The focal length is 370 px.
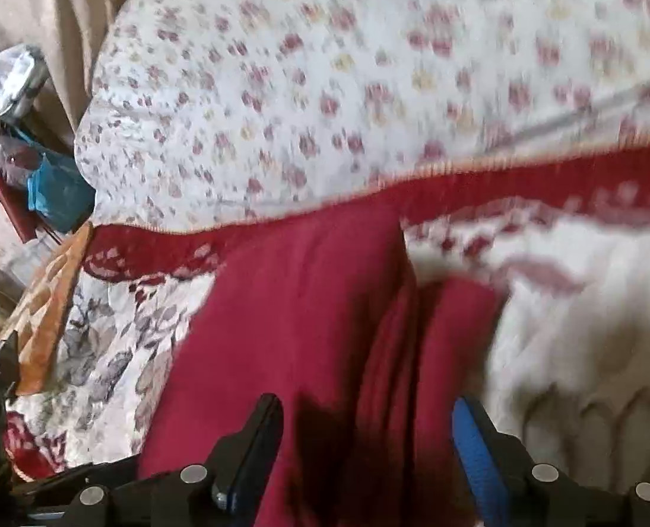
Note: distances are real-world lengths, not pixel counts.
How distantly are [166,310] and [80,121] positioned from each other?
78.3cm

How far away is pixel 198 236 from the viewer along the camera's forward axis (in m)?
0.60

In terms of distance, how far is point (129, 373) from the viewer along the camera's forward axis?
37.5 centimetres

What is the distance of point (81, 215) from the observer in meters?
1.01

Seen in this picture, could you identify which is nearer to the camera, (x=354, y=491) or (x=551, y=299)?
(x=354, y=491)

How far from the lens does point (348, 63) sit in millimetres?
392

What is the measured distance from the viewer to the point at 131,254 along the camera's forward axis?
623mm

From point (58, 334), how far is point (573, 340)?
69.2 cm

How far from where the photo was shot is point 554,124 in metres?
0.30

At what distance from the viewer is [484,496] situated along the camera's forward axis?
69 mm

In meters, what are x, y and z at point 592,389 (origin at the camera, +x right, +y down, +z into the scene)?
(0.133, 0.060, 0.139)

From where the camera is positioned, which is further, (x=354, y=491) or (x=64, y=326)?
(x=64, y=326)

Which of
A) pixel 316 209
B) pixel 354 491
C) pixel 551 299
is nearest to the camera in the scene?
pixel 354 491

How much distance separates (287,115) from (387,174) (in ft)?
0.51

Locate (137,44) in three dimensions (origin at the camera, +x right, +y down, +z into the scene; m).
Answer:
(-0.363, -0.425, 0.540)

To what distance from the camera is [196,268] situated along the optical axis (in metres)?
0.50

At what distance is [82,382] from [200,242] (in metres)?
0.31

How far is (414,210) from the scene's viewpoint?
349 millimetres

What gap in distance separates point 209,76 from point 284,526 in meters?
0.60

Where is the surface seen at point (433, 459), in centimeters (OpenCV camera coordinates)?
(4.1, 7.5, 12.2)

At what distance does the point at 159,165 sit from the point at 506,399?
66.5 cm

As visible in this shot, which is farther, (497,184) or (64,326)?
(64,326)

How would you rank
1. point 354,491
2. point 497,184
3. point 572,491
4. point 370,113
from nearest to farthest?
point 572,491
point 354,491
point 497,184
point 370,113
